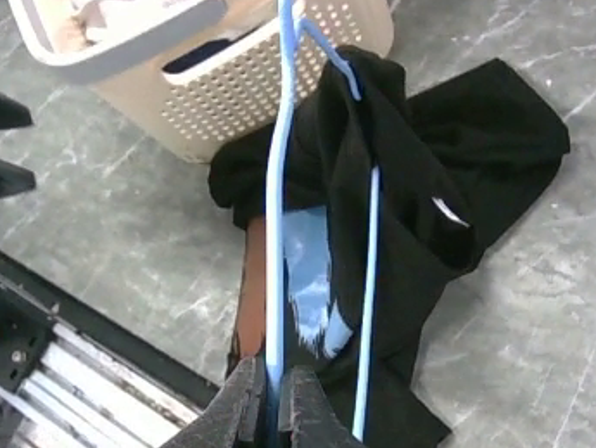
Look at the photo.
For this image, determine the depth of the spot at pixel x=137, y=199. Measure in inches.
26.4 in

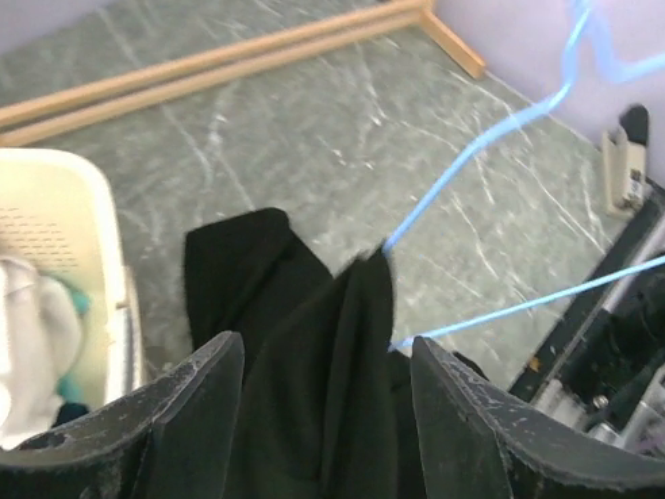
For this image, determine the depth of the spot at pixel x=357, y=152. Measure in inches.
26.0 in

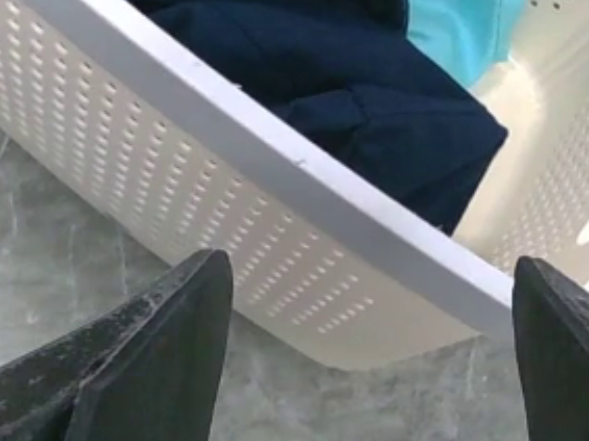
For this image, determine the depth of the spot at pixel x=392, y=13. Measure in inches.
12.8 in

